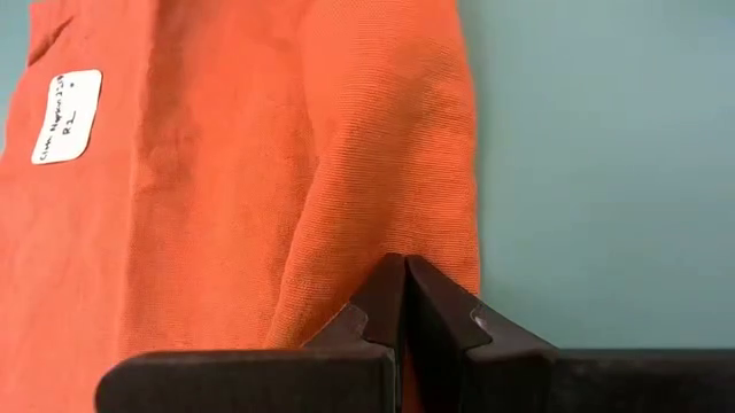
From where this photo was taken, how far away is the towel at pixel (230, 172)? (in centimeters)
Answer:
13.8cm, roughly.
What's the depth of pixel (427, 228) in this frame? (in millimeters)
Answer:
Somewhere near 109mm.
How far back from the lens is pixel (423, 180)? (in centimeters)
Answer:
Looks like 11.0cm.
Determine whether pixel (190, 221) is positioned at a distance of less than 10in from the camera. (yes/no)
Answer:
Yes
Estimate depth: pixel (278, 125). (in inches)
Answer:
Around 5.3in.
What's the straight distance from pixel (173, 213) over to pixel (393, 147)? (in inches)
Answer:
Best guess: 3.6in.
